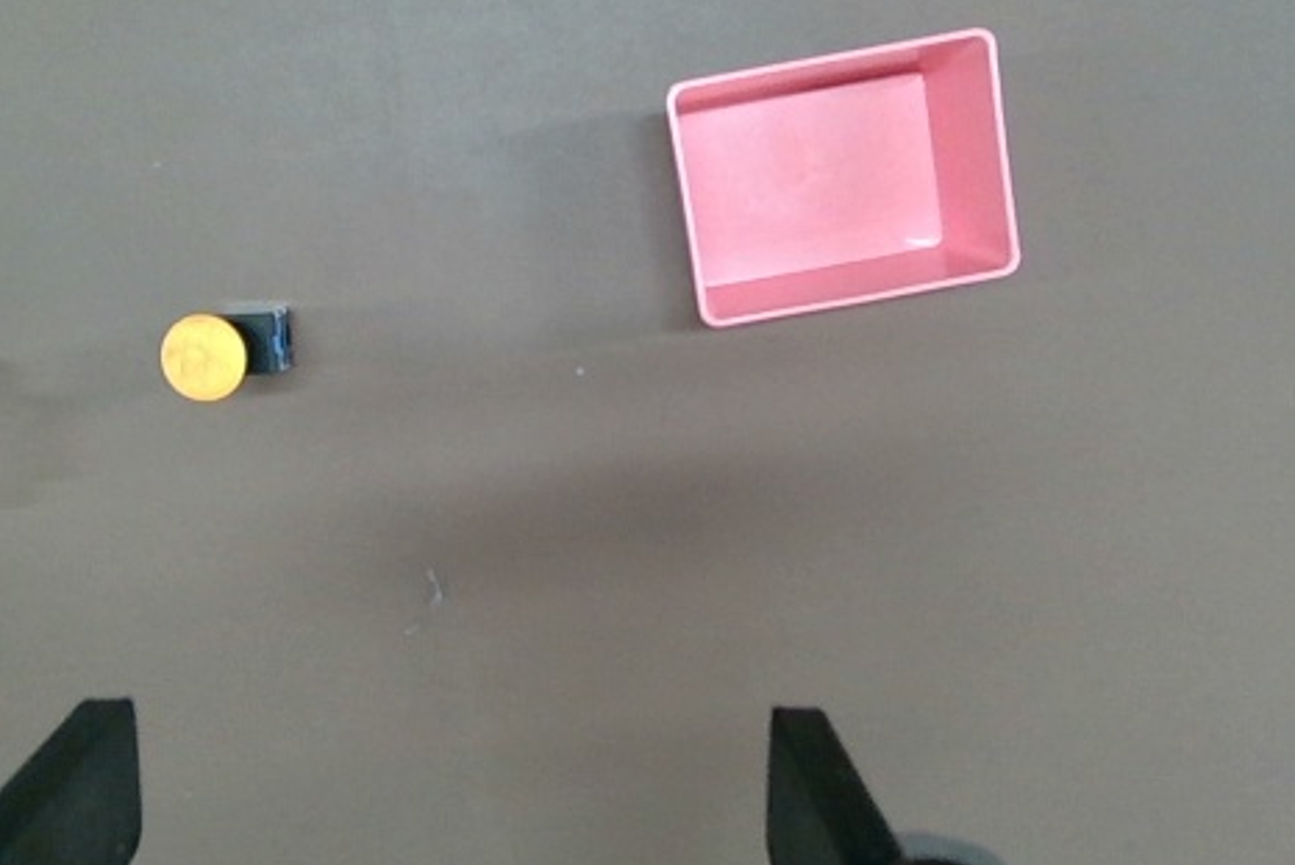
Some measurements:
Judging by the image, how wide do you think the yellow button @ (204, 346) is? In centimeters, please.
The yellow button @ (204, 346): about 4 centimeters.
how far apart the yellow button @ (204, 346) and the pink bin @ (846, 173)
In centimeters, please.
Somewhere around 32 centimeters.
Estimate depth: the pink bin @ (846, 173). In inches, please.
That's 21 inches.
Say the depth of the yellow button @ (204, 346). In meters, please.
The depth is 0.48 meters.
